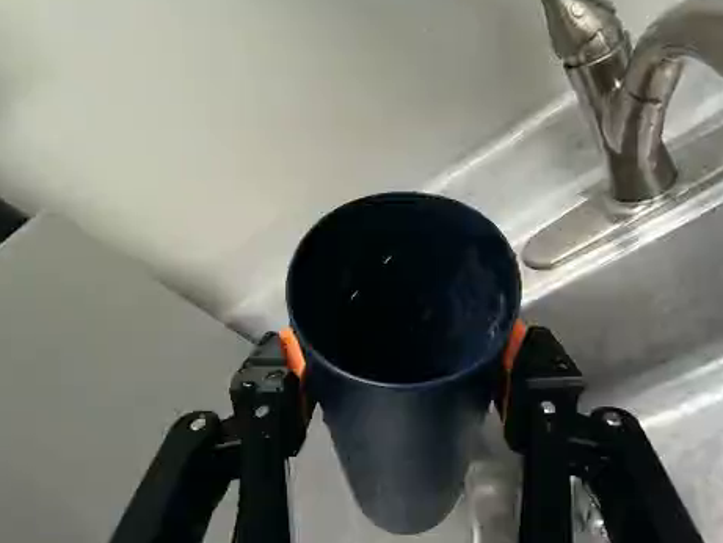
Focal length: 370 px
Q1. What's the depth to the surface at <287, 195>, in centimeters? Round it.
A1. 46 cm

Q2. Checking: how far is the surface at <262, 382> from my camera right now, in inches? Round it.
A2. 5 in

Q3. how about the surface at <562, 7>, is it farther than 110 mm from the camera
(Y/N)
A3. Y

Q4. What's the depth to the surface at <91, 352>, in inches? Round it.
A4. 14 in

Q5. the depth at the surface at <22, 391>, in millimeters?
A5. 307 mm

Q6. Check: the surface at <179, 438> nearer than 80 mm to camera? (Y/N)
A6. N

